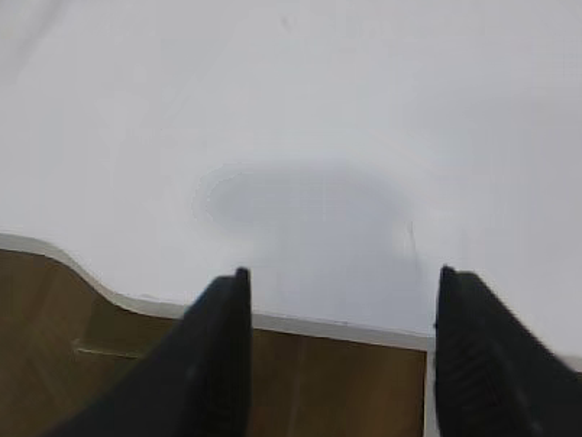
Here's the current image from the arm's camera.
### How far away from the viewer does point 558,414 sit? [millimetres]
approx. 77 millimeters

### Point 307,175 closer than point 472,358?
no

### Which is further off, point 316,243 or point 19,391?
point 19,391

